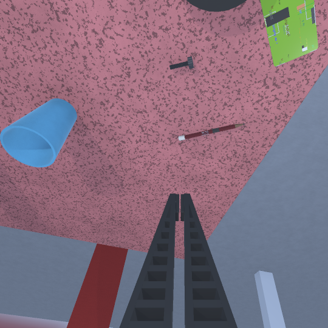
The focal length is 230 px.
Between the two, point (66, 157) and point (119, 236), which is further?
point (119, 236)

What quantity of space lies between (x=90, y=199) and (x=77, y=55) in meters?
0.306

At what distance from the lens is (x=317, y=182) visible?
129.4 cm

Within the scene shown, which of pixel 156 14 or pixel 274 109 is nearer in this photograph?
pixel 156 14

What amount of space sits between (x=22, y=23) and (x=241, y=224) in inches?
65.29

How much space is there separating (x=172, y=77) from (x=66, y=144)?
9.01 inches

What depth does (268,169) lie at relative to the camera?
1272 mm

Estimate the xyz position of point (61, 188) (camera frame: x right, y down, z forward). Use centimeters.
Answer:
(-21.6, 5.1, 50.4)

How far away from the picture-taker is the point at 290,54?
0.915ft

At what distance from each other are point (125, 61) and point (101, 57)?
0.104 feet

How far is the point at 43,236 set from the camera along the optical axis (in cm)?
201.2

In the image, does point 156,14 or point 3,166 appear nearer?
point 156,14

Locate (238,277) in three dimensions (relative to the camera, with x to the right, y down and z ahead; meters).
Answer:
(0.746, 1.132, 2.214)

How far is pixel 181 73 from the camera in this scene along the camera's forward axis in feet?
1.028

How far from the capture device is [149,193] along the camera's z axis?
1.594 feet

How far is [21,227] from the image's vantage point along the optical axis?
62.6cm

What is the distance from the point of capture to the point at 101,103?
359mm
